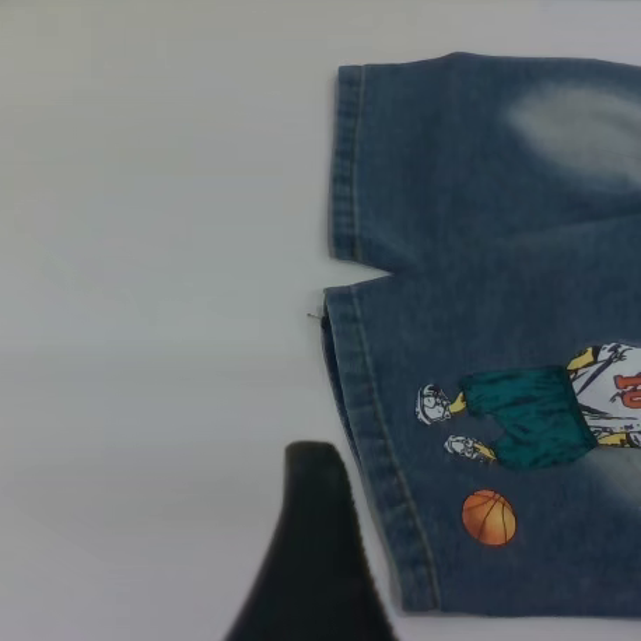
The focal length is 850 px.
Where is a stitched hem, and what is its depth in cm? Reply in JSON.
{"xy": [353, 371], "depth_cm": 49.2}
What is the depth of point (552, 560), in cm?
42.3
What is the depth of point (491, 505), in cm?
43.9
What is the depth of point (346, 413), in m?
0.480
